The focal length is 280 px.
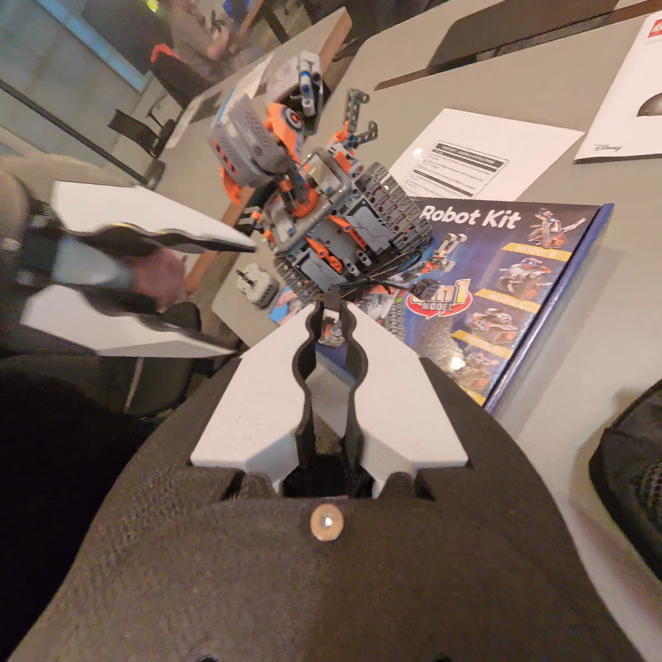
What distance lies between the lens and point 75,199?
5.49 inches

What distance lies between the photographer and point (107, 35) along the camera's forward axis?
14.954 ft

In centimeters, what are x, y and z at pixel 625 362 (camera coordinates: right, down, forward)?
(23.2, 2.5, 21.9)

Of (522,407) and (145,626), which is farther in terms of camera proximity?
(522,407)

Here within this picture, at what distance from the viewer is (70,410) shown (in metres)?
0.269

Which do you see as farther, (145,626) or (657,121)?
(657,121)

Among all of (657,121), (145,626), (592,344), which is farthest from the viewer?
(657,121)

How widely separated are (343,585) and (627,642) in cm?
4.2

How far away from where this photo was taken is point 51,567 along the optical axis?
19.1cm

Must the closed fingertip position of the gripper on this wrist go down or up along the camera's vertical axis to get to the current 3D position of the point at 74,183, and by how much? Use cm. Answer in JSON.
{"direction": "up", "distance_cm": 6.0}

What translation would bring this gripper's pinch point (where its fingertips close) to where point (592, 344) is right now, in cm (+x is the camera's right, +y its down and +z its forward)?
(22.0, 2.6, 8.2)

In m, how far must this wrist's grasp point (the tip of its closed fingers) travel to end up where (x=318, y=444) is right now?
0.287

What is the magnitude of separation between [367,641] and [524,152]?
1.468 feet

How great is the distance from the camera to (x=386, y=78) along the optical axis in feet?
1.847

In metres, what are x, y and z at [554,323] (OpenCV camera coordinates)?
(0.206, -0.007, 0.256)

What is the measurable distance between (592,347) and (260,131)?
0.314 metres

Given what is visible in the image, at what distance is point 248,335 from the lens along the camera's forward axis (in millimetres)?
549

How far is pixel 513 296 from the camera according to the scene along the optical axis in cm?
23.1

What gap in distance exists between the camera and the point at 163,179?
3.901 ft

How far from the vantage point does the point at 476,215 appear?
27.6 centimetres

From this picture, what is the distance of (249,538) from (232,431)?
27 mm

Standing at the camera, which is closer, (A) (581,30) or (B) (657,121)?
(B) (657,121)

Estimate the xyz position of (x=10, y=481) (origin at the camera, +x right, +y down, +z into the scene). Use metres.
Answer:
(-0.235, 0.110, 0.204)

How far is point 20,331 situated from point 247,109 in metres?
0.188

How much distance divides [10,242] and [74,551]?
218mm

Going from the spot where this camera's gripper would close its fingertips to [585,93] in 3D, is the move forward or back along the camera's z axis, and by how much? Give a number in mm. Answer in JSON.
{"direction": "forward", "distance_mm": 158}

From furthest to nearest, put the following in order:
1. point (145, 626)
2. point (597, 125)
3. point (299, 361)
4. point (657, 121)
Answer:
1. point (597, 125)
2. point (657, 121)
3. point (299, 361)
4. point (145, 626)
